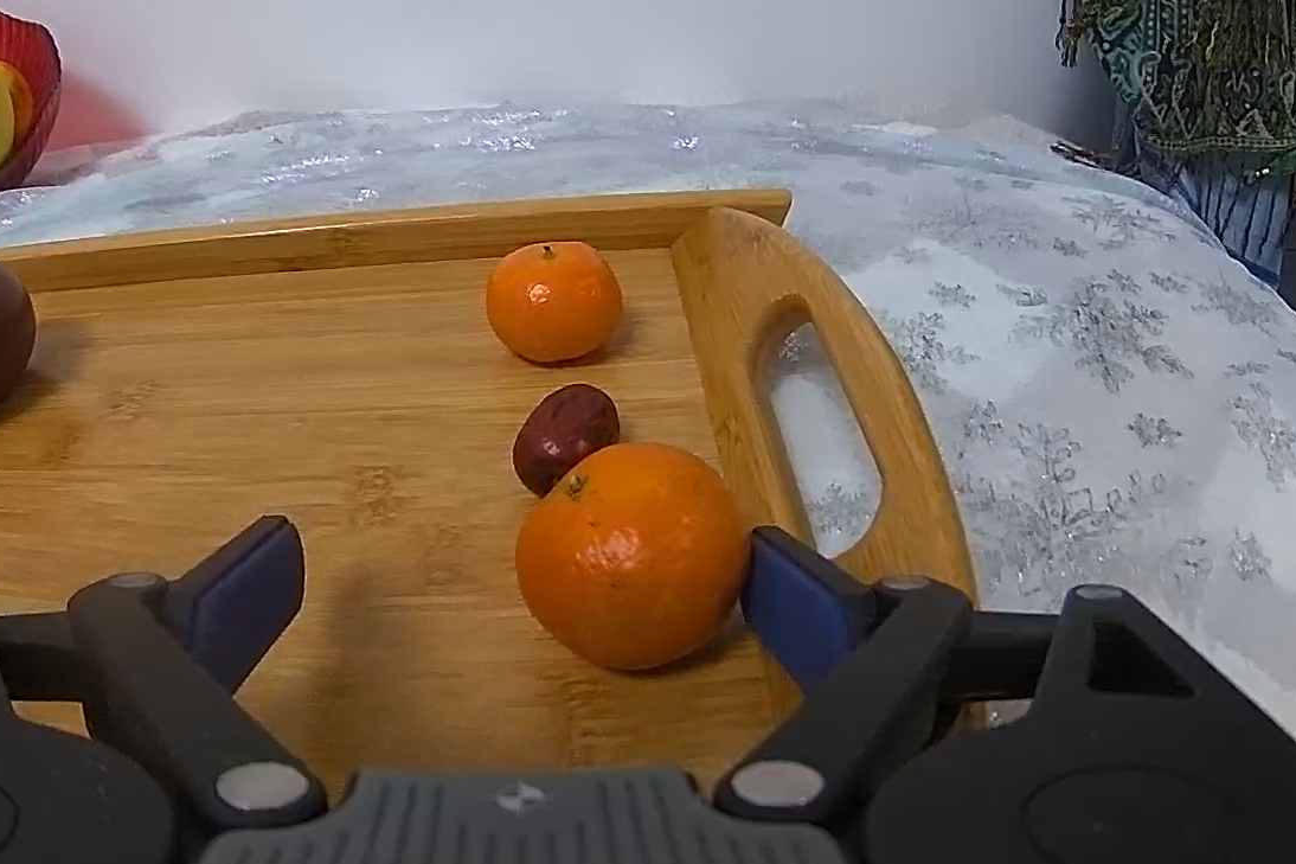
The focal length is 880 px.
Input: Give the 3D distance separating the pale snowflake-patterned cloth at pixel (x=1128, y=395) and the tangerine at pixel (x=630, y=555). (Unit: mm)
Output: 191
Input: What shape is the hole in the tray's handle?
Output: A long, rounded oval
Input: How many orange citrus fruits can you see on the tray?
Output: There are two orange citrus fruits on the tray.
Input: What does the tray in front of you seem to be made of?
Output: Wood, probably bamboo
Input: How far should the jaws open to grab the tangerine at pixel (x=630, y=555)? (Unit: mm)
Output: 40
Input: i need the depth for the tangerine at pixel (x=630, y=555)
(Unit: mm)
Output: 137
